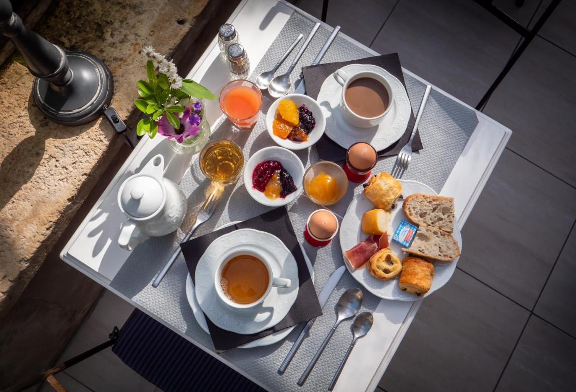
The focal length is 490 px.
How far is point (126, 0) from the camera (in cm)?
104.6
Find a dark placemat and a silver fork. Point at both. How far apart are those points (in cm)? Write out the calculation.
Dark placemat: pixel (305, 281), depth ≈ 84.0 cm
Silver fork: pixel (199, 221), depth ≈ 85.9 cm
Offset across the image ≈ 21.2 cm
Depth offset = 85.9 - 84.0 = 1.9 cm
Straight-line distance = √(offset across the image² + depth offset²) = √(21.2² + 1.9²) = 21.3 cm
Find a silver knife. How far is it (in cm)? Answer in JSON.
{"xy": [310, 322], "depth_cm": 83.8}
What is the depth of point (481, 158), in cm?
90.4
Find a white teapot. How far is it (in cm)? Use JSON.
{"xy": [149, 205], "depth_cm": 74.7}
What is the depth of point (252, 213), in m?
0.875
